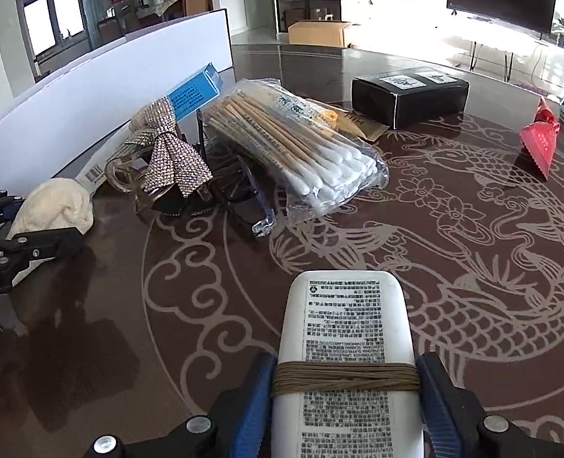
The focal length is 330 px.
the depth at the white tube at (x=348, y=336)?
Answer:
About 11 centimetres
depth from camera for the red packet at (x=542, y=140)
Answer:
About 20 centimetres
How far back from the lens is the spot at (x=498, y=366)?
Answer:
About 11 centimetres
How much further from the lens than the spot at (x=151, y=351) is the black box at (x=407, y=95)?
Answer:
About 10 centimetres
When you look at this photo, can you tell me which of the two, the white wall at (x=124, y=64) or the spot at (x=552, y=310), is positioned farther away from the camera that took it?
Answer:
The white wall at (x=124, y=64)
